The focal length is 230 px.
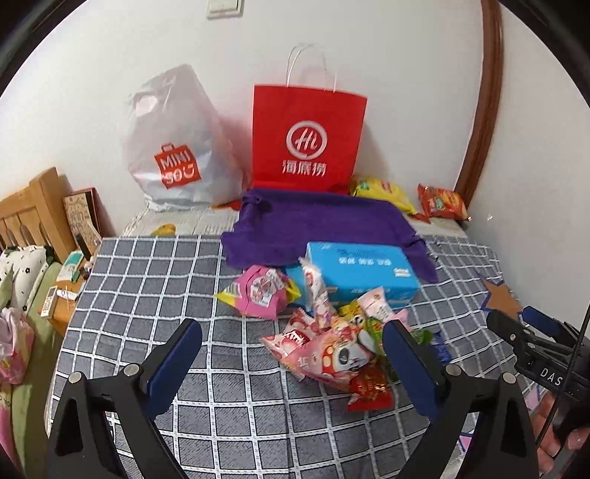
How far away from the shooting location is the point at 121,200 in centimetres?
59.1

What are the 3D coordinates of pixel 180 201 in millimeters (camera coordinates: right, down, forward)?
(-254, -87, 464)

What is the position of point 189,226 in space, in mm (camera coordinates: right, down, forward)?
(-212, -28, 428)

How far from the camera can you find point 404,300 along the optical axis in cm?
29.9

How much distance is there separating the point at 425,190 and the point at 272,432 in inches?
27.51

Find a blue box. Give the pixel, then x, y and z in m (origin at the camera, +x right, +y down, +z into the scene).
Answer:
[361,268], at (0.087, 0.037, 0.293)

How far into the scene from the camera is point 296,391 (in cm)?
20.5

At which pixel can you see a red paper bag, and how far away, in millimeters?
(306,139), 451 millimeters

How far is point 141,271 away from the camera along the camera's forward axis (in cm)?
31.7

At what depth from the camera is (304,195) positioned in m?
0.512

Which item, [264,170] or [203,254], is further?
[264,170]

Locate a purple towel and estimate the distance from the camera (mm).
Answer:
[317, 221], 476 mm

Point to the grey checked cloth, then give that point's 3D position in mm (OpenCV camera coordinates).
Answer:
(153, 296), at (-207, 81, 284)

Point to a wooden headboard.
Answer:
[34,210]

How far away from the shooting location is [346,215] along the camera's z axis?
0.503 metres

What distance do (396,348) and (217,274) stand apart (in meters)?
0.298

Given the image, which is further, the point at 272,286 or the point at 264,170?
the point at 264,170

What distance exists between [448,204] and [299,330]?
24.25 inches

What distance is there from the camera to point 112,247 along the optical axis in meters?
0.330

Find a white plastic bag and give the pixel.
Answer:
(176, 147)

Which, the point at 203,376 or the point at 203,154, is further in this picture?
the point at 203,154

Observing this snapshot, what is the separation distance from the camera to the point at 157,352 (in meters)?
0.071

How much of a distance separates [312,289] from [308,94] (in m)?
0.376
